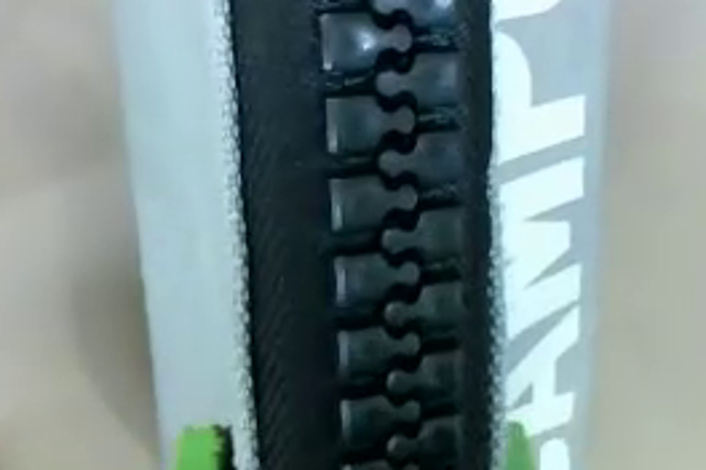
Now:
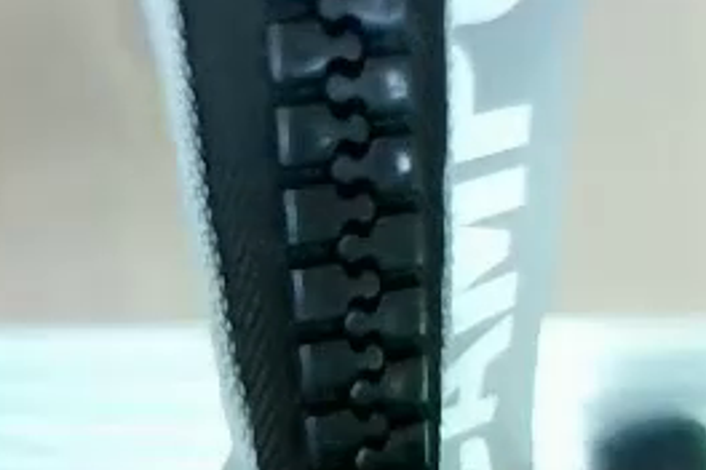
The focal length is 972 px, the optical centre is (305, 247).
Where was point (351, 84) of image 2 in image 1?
moved
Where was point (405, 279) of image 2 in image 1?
on the gripper
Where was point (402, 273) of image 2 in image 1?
on the gripper
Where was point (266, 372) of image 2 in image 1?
on the gripper
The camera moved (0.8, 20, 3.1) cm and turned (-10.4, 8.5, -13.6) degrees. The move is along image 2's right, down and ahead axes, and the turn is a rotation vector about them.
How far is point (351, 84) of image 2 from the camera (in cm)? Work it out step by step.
In image 1: it moved, so can't triangulate
Depth: about 8.1 cm
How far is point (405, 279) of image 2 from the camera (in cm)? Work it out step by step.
In image 1: it moves with the camera, so can't triangulate
Depth: about 9.1 cm
